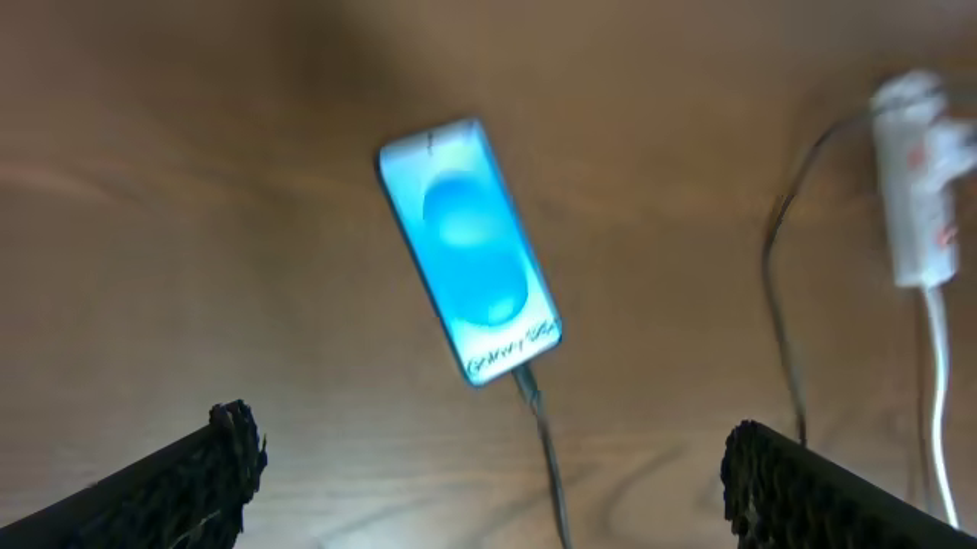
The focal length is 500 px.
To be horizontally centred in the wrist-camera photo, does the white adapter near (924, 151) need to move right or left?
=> Left
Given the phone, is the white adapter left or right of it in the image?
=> Right
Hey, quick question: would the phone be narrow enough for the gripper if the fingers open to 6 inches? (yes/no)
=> Yes
